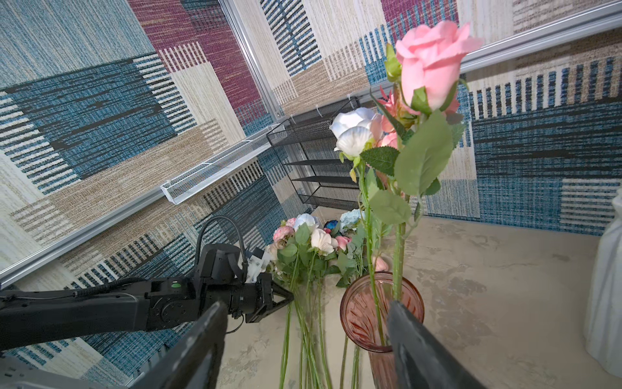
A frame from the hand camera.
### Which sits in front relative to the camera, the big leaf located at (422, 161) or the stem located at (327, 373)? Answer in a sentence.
Weighing the big leaf located at (422, 161) against the stem located at (327, 373) for camera distance, the nearer is the big leaf.

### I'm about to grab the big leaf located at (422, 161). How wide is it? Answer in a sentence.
The width of the big leaf located at (422, 161) is 4.0 cm.

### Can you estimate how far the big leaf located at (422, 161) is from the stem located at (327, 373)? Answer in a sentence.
The stem located at (327, 373) and the big leaf located at (422, 161) are 43.0 cm apart.

